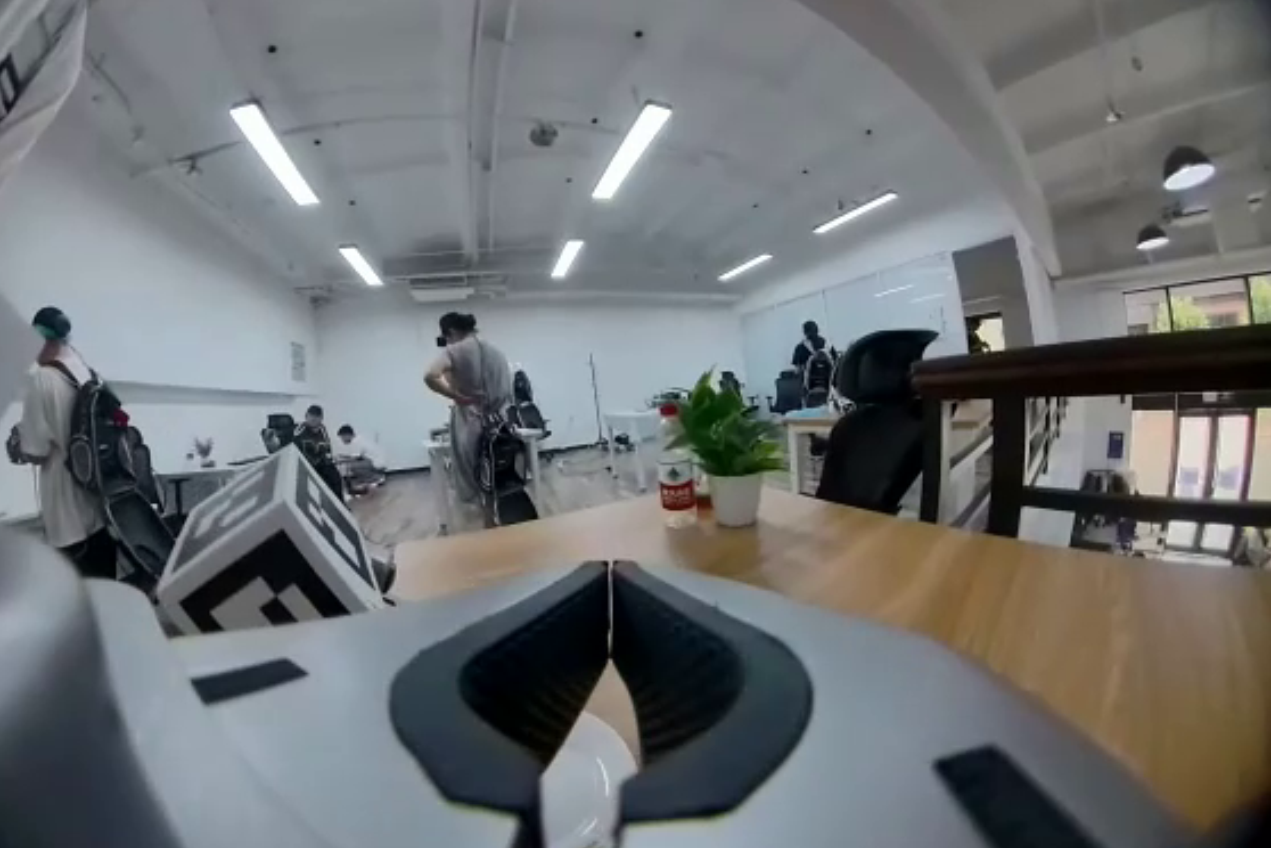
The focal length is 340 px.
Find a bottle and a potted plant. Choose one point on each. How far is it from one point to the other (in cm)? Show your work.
Bottle: at (675, 466), depth ≈ 59.3 cm
Potted plant: at (734, 445), depth ≈ 55.8 cm
Difference in the image plane ≈ 10.3 cm
Depth difference = 59.3 − 55.8 = 3.5 cm
Total distance = √(difference in the image plane² + depth difference²) = √(10.3² + 3.5²) = 10.9 cm
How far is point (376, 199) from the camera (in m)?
3.144
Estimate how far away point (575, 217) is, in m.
4.703
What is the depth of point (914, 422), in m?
0.661
